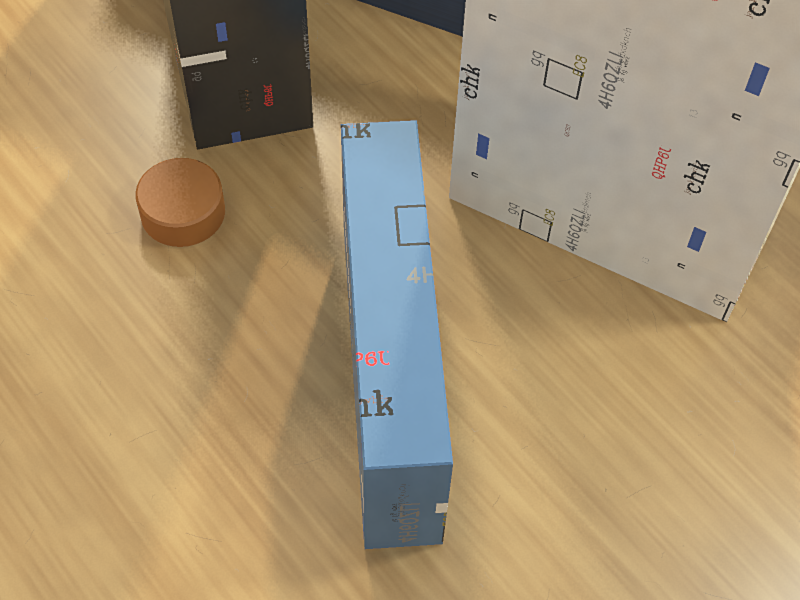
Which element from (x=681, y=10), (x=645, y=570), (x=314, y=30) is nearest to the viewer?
(x=681, y=10)

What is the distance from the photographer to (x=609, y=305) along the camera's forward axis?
65.6 centimetres

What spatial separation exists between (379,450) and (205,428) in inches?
5.15

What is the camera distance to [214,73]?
655 mm

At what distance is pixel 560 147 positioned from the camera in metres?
0.61

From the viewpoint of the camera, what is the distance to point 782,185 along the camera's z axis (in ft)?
1.82

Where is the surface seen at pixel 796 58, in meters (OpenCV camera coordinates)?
(0.152, -0.092, 0.499)

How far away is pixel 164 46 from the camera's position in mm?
741

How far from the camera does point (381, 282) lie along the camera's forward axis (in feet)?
1.83

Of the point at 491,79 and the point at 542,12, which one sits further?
the point at 491,79

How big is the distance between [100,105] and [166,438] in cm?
20.9

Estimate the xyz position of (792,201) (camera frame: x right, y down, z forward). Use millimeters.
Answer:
(208, -52, 692)

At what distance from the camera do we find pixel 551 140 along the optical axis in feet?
2.00

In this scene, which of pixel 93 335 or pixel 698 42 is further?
pixel 93 335

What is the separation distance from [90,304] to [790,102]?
34.6cm

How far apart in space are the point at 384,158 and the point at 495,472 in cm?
15.4

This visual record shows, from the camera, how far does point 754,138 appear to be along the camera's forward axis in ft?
1.78
